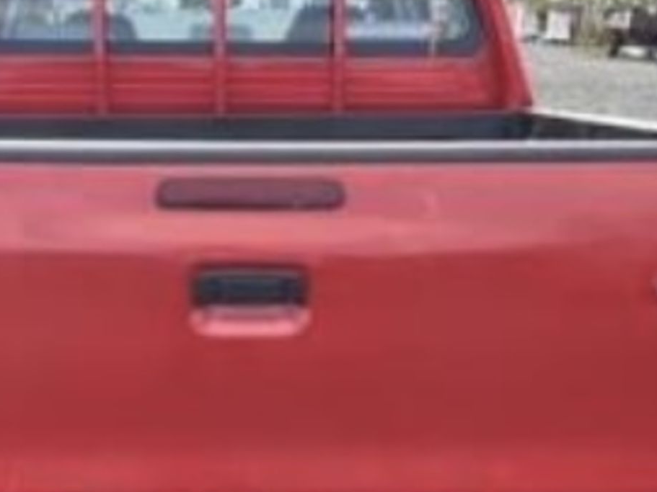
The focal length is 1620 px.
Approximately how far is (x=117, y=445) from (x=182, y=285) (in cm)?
31

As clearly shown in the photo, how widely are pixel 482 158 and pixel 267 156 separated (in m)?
0.36

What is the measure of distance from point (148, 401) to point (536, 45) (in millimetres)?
57395

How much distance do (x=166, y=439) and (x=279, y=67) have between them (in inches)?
90.6

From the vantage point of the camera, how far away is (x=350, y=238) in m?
2.72

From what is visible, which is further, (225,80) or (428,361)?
(225,80)

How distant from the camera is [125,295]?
8.84ft

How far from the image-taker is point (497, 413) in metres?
2.81

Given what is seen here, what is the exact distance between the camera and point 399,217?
8.93 ft

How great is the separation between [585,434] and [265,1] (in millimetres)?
2479

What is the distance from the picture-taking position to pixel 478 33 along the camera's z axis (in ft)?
16.3

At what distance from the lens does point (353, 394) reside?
2773mm

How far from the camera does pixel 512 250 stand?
274 centimetres

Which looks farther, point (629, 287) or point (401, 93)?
point (401, 93)

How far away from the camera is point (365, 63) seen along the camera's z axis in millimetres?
4909

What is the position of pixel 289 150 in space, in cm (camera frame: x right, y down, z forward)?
(-7, -16, 270)

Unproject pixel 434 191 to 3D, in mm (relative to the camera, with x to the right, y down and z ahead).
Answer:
(176, -90, 2718)

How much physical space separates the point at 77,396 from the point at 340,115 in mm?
2277

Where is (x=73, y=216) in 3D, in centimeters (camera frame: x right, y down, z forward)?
(-42, -5, 267)

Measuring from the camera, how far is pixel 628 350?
2.80m
